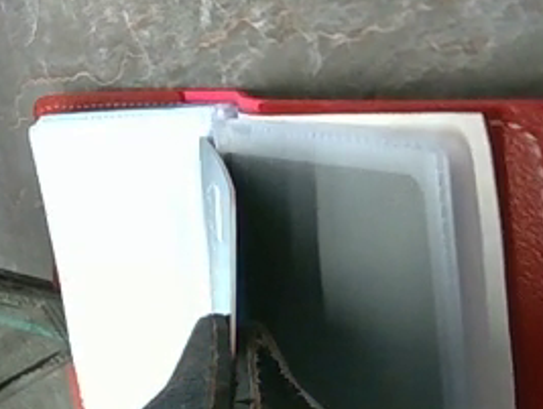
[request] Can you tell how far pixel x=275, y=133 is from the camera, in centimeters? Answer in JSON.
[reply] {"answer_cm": 13.4}
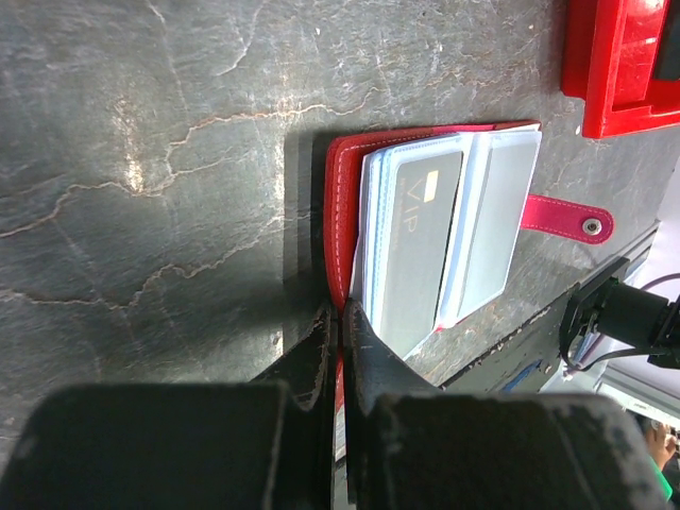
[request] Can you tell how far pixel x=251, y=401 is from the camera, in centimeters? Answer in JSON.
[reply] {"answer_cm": 3.3}
